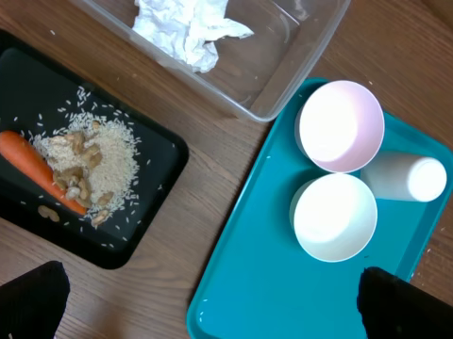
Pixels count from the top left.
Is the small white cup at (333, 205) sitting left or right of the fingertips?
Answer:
right
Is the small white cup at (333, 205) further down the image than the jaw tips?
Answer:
no
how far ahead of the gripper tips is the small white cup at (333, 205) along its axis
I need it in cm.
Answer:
30.3 cm
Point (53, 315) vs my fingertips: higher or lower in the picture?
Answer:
lower
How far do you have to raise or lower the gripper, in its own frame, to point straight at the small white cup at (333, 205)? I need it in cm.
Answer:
16.7 cm down
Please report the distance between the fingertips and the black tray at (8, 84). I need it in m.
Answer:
0.397 m
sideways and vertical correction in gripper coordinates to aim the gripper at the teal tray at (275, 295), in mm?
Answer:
88 mm to the right, then 292 mm down
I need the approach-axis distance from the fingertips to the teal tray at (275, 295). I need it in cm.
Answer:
25.4 cm
